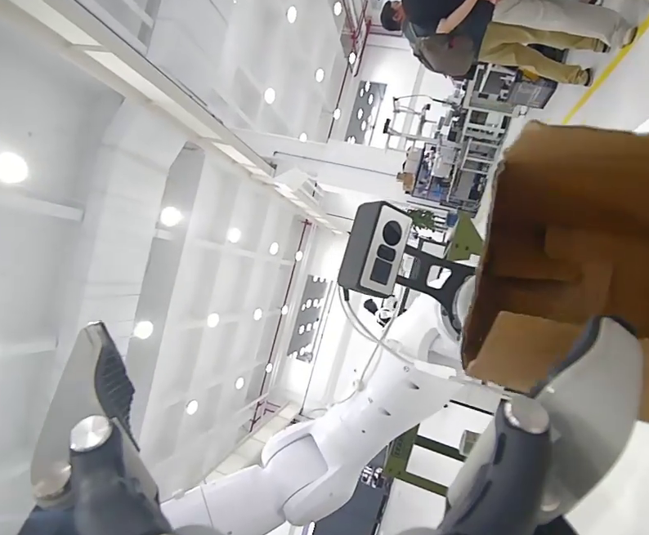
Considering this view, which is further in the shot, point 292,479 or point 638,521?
point 292,479

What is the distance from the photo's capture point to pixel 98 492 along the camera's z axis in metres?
0.064

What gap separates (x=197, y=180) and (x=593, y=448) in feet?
16.945

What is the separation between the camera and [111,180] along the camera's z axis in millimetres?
4088

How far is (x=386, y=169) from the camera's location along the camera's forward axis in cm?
533.5

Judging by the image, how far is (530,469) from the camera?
0.067 metres

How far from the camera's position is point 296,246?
23.440ft

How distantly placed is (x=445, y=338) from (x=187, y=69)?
4.862 meters

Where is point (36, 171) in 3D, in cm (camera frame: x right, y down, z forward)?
(-278.0, -91.0, 371.9)

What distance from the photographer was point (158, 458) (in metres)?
4.908

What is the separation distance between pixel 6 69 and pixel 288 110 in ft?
11.678

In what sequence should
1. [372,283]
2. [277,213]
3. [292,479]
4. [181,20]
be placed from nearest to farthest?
1. [372,283]
2. [292,479]
3. [181,20]
4. [277,213]

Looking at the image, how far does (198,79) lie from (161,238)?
6.211ft

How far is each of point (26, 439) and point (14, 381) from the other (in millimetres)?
661

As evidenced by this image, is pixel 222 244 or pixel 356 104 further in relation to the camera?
pixel 356 104

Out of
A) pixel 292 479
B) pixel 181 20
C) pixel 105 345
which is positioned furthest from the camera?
pixel 181 20

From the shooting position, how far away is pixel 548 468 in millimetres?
68

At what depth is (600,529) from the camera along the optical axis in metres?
0.337

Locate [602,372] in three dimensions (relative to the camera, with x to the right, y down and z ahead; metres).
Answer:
(0.058, 0.022, 0.078)

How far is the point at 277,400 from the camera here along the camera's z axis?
6.863 metres

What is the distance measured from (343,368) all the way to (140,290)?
3.379 metres

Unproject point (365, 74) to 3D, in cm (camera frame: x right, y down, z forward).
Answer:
(66.5, -326.8, 691.2)

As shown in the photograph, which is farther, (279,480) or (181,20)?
(181,20)
